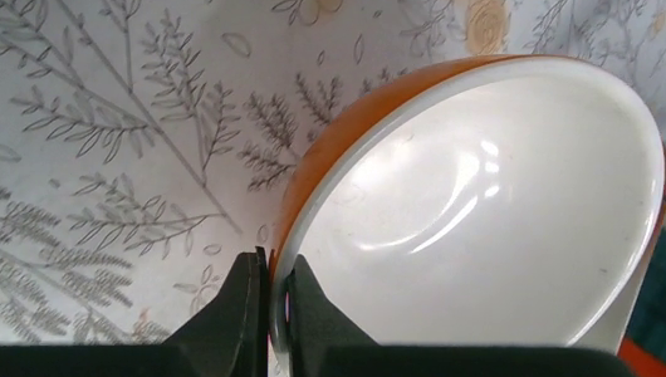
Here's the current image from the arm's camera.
The distance between the lens and the surface at (243, 48) is 172 mm.
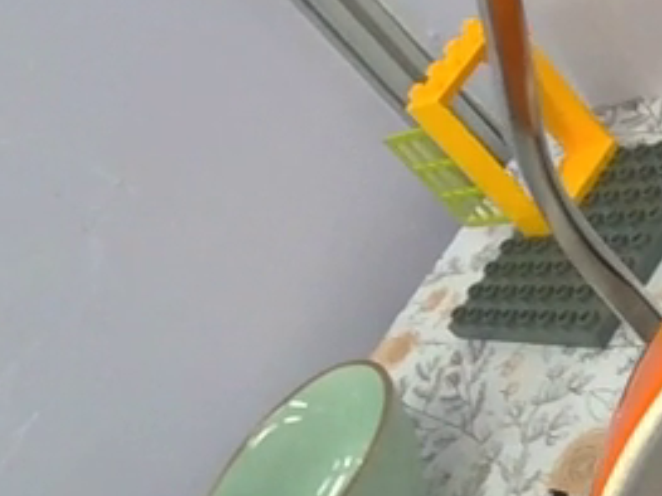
The distance between the lens and the surface at (56, 331) is 641 mm.
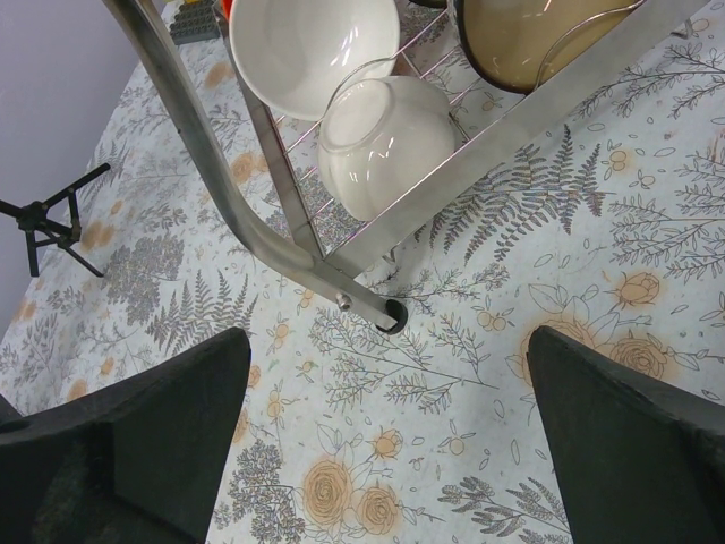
The distance between the lens and the surface at (427, 26) is 400 mm.
